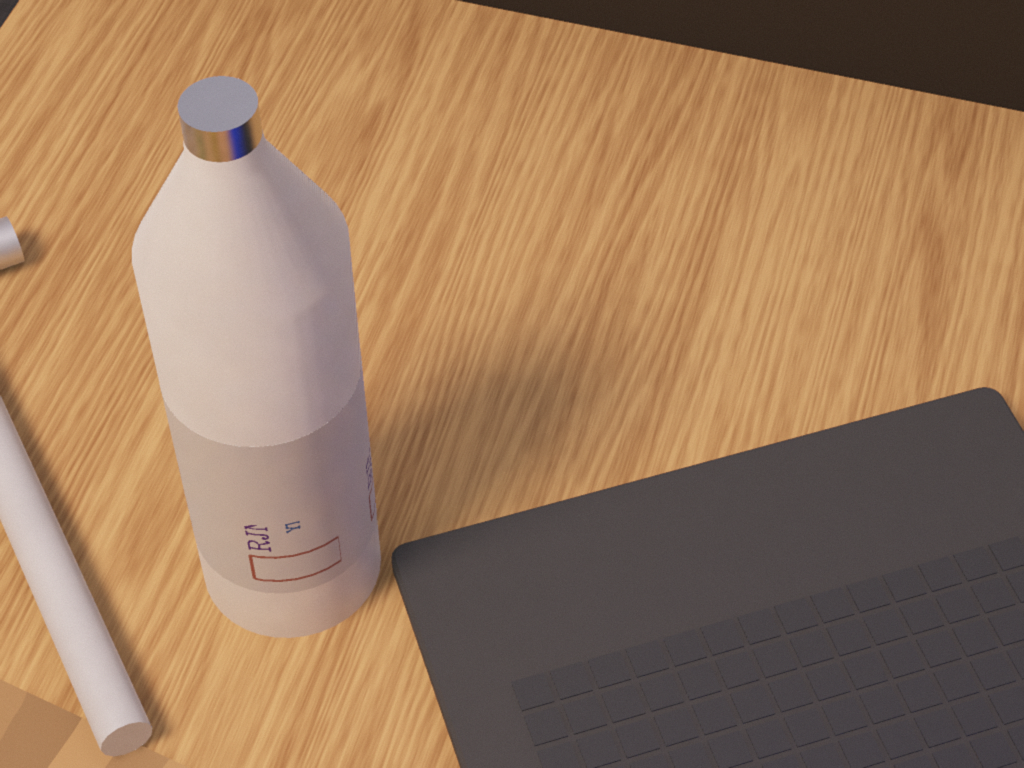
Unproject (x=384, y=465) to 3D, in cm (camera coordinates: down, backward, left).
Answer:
(4.2, -101.9, 6.6)

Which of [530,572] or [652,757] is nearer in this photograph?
[652,757]

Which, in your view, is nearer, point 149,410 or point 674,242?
point 149,410

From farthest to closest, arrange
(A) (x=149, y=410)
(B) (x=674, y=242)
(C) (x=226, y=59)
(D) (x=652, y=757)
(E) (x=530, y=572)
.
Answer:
(C) (x=226, y=59)
(B) (x=674, y=242)
(A) (x=149, y=410)
(E) (x=530, y=572)
(D) (x=652, y=757)

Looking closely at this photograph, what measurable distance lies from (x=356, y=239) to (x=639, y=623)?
0.984ft

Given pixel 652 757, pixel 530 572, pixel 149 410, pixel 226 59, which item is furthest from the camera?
pixel 226 59

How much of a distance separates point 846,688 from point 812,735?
0.03 metres

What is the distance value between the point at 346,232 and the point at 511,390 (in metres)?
0.26

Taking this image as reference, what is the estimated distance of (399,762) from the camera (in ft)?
3.00

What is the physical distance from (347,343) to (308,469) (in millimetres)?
65

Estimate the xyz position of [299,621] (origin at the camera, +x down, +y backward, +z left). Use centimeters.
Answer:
(11.4, -94.5, 10.2)

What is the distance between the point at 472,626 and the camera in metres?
0.94

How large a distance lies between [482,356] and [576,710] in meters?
0.23

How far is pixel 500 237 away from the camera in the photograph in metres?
1.12

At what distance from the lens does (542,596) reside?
37.62 inches

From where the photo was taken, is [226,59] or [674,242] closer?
[674,242]

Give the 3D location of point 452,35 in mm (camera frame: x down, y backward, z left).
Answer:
(-216, -1223, 37)

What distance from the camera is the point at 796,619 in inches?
37.24

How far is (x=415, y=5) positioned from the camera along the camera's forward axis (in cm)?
124.0

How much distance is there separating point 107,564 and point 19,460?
70 mm

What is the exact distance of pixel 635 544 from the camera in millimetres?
974

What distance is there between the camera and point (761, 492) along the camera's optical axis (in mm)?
993

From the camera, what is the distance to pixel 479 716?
0.92 metres
